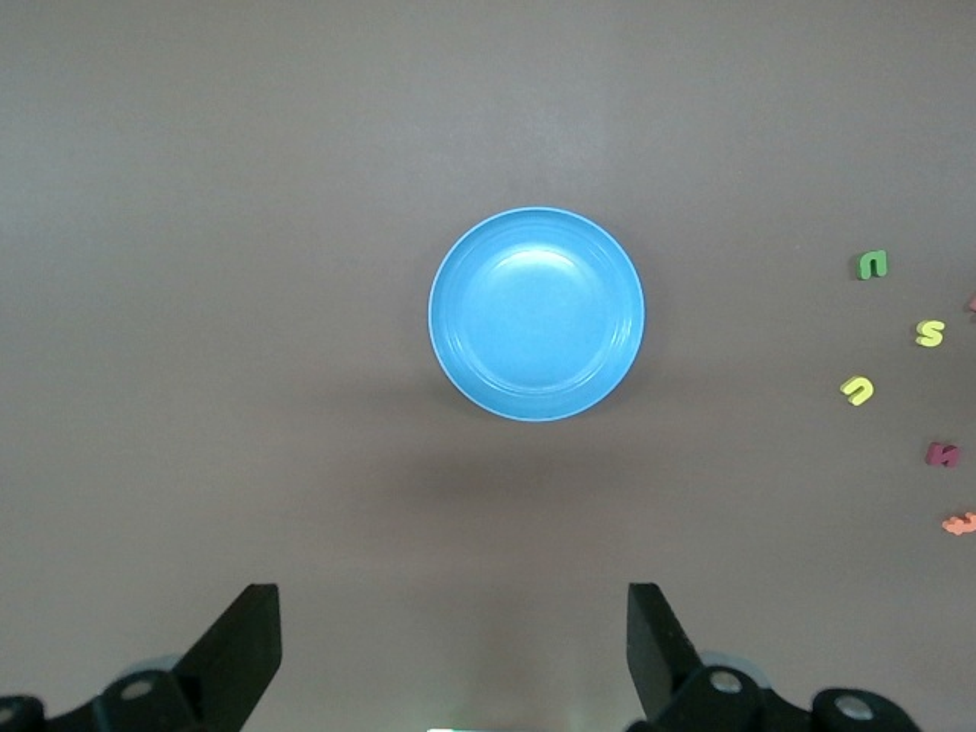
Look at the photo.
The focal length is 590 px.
Give the straight-line distance between the blue plate located at 537,298 and the tool tip.
[A] 28 centimetres
[B] 19 centimetres
[C] 42 centimetres
C
